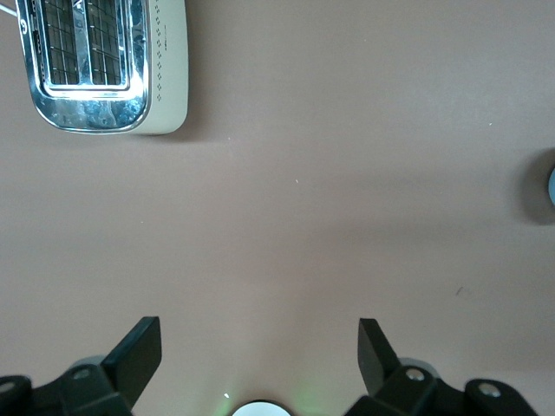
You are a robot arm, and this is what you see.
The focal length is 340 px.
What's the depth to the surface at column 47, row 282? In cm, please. Estimated at 65.6 cm.
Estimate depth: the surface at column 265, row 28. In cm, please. Close to 55.0 cm.
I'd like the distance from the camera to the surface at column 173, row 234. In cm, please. 62.8 cm.
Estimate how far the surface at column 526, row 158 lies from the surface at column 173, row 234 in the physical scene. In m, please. I'd say 0.646 m.
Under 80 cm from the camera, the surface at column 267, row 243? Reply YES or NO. YES
